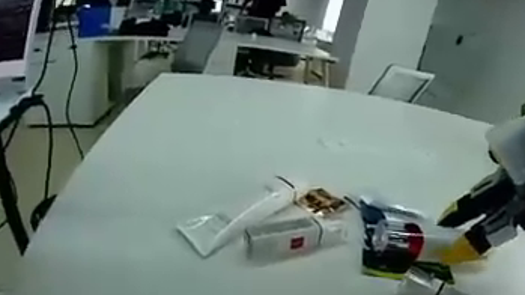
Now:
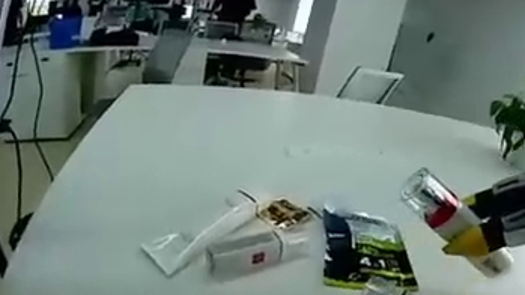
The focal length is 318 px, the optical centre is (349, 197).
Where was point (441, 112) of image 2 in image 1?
[469, 115]
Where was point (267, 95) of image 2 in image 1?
[298, 88]
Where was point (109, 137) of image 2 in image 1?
[141, 121]
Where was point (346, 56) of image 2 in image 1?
[376, 55]
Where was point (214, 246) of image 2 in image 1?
[253, 228]
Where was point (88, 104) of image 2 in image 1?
[116, 93]
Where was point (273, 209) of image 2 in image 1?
[310, 198]
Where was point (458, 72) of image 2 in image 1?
[486, 76]
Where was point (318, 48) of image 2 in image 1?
[348, 47]
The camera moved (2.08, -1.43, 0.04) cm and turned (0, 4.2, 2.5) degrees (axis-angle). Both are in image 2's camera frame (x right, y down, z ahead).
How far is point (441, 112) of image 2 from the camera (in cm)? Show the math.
Match in image 1: (469, 115)
Lens distortion: too large to triangulate
Depth ≈ 327.1 cm
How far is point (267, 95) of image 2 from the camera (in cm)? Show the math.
Match in image 1: (298, 88)
Lens distortion: too large to triangulate
Depth ≈ 104.5 cm
